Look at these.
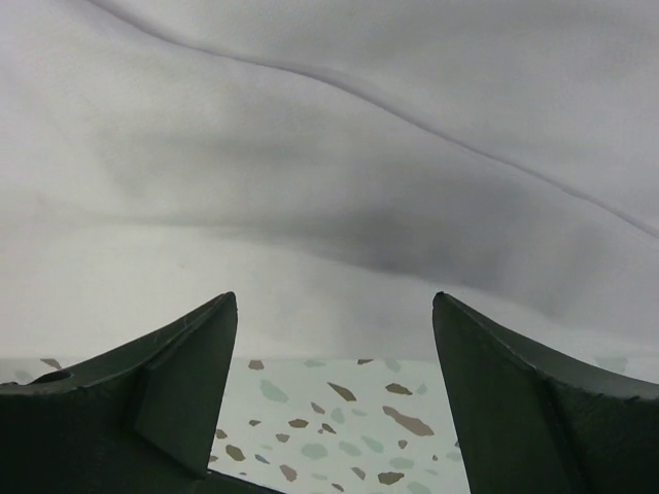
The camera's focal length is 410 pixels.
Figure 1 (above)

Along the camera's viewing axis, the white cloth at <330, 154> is 15 centimetres out.
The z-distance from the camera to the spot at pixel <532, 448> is 7 centimetres.
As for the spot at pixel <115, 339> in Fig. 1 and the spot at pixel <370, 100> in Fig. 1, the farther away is the spot at pixel <115, 339> in Fig. 1.
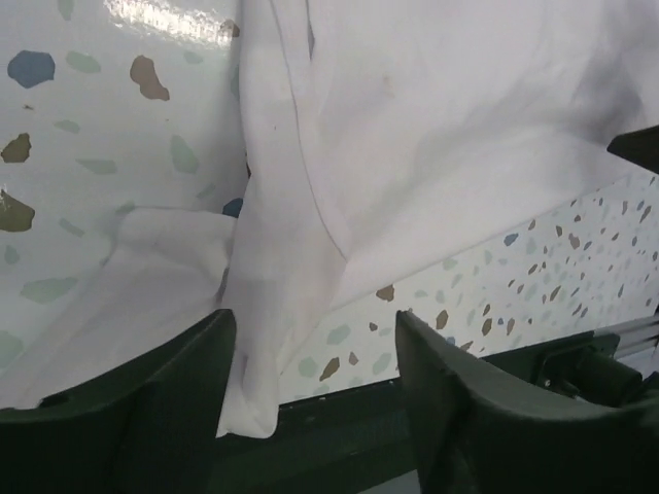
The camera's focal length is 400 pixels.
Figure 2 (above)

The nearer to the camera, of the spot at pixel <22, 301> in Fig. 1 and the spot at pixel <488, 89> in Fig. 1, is the spot at pixel <488, 89> in Fig. 1.
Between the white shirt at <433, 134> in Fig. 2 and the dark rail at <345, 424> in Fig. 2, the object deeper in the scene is the dark rail.
